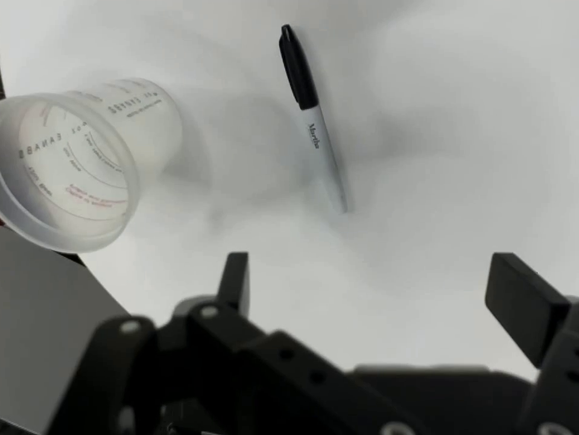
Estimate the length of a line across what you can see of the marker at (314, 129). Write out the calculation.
True size ≈ 13.9 cm
Opposite edges: (284, 25), (339, 212)
Size in pixels = √((339 - 284)² + (212 - 25)²) = 195 px
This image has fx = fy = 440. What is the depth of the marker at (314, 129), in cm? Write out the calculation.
Depth = focal length · true size / size in pixels = 440 · 13.9 / 195 = 31.4 cm
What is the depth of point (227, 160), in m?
0.34
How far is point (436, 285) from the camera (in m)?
0.37
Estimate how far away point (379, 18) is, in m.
0.28
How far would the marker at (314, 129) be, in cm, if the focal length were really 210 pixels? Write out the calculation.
Depth = focal length · true size / size in pixels = 210 · 13.9 / 195 = 15.0 cm
